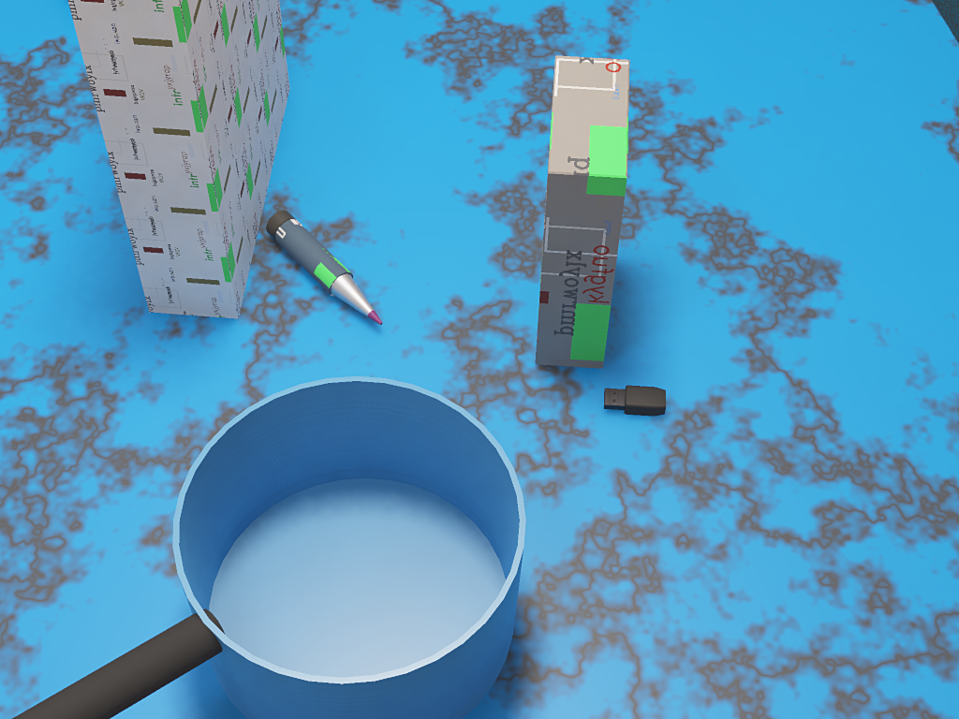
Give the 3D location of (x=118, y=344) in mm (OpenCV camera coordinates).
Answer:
(-215, -9, 936)

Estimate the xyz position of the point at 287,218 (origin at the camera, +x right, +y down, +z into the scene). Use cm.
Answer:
(-11.8, -8.7, 97.2)

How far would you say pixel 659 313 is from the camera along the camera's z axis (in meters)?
0.955

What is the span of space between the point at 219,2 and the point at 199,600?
0.313 metres

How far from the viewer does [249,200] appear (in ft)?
3.129

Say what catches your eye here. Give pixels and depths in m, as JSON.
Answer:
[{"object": "marker", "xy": [318, 262], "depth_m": 0.952}, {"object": "plug", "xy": [636, 400], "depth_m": 0.904}]

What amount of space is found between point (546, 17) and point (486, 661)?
1.697ft

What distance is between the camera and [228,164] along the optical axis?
2.908ft

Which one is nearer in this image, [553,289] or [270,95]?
[553,289]

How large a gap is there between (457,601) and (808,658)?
0.186 metres

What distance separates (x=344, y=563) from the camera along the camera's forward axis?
847mm

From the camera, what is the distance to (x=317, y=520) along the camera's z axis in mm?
863

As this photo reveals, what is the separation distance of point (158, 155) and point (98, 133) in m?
0.221

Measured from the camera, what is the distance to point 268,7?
966mm

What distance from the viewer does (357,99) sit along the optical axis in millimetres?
1058

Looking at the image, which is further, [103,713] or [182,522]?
[182,522]

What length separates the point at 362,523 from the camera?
862mm

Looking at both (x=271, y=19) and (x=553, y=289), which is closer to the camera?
(x=553, y=289)
